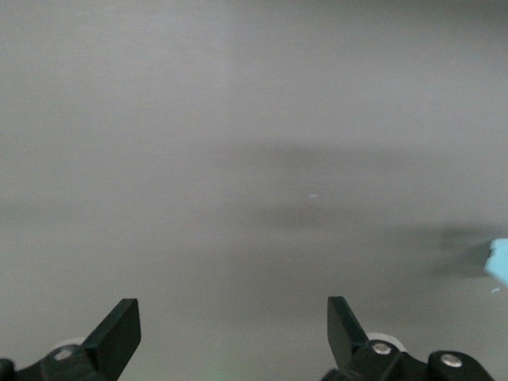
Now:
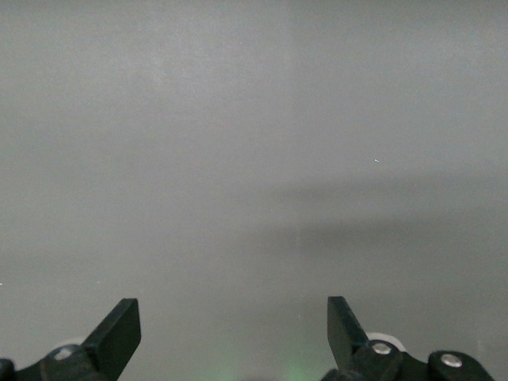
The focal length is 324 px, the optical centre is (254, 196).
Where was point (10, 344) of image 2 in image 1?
out of view
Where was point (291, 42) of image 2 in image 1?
[227, 53]
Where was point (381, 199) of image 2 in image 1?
[312, 235]
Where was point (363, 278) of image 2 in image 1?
[285, 311]
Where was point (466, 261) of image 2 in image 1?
[390, 301]
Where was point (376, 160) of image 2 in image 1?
[310, 195]
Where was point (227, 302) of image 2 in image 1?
hidden
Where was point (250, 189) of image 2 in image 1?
[169, 212]
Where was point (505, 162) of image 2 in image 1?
[439, 209]
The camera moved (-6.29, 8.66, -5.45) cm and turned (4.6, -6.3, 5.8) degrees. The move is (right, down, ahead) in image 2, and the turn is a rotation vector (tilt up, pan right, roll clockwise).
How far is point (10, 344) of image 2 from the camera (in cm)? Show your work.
Match in image 1: out of view, so can't triangulate
Depth by eye ≈ 63.9 cm
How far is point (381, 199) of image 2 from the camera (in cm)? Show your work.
Match in image 1: (312, 235)
Lens distortion: small
Without the rotation = (312, 235) rotated by (-4.6, 6.3, -5.8) degrees = (356, 255)
Disparity in y = 255 - 199 = 56 px
Pixels from centre = 255 - 196 = 59 px
Depth = (focal length · move down - pixels from centre · move ahead) / disparity = (324 · 8.66 - 59 · (-5.45)) / 56 = (2805.84 - (-321.55)) / 56 = 3127.39 / 56 = 55.8 cm
